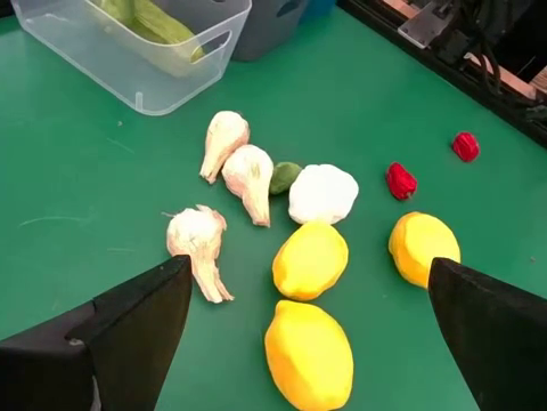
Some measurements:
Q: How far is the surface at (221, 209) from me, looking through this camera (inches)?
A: About 12.0 inches.
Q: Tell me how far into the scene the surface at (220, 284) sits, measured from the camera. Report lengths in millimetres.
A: Approximately 257 millimetres.
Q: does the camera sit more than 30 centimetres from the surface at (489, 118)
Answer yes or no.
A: yes
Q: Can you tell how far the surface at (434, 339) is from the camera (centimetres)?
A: It's roughly 30.5 centimetres from the lens.
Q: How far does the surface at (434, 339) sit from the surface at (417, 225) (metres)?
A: roughly 0.095 metres
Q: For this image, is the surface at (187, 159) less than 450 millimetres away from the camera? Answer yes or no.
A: yes
